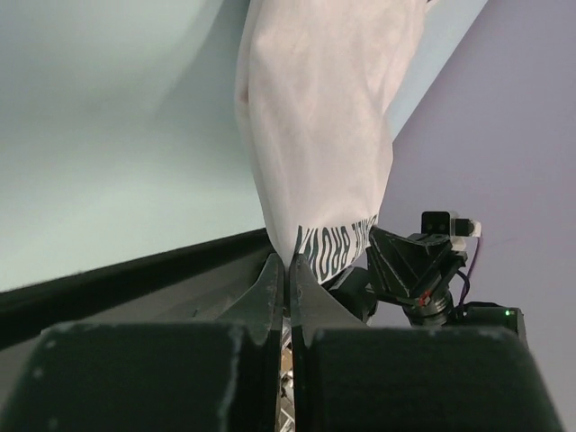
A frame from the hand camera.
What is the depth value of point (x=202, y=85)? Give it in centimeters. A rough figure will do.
16
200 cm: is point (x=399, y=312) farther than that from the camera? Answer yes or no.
No
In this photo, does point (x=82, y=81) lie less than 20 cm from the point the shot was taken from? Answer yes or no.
Yes
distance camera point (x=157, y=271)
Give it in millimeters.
237
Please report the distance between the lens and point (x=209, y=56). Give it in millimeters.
153
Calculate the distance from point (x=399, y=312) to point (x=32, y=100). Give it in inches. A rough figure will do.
31
